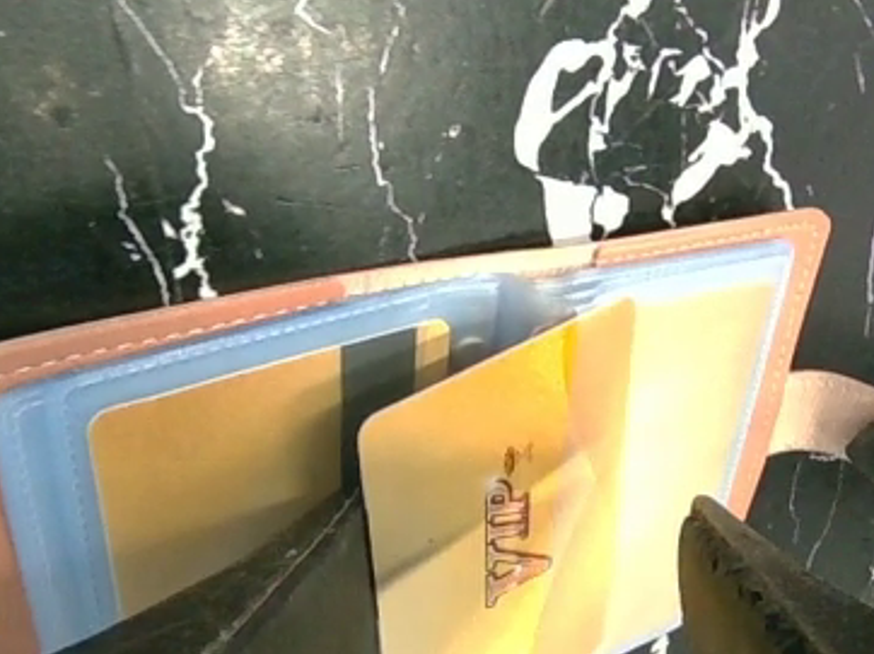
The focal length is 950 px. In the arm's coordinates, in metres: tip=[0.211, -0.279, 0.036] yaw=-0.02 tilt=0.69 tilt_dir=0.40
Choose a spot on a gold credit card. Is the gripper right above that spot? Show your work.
Gold credit card: at (211, 466)
Spot straight below the gripper: (503, 491)
Offset right in the picture ≈ -0.042 m
Offset up in the picture ≈ 0.021 m
Picture right, in the arm's axes = (cos(yaw), sin(yaw)) = (cos(-0.02), sin(-0.02)) = (1.000, -0.020)
Picture up, in the arm's axes = (-sin(yaw), cos(yaw)) = (0.020, 1.000)
Move = offset right × picture right + offset up × picture up = -0.042 × (1.000, -0.020) + 0.021 × (0.020, 1.000) = (-0.042, 0.022) m
New position = tip + move = (0.211, -0.279) + (-0.042, 0.022) = (0.169, -0.257) m
Distance to move = √((-0.042)² + 0.022²) = 0.047 m
Lined up (within 0.02 m)? 0.047 ≥ 0.02, so no
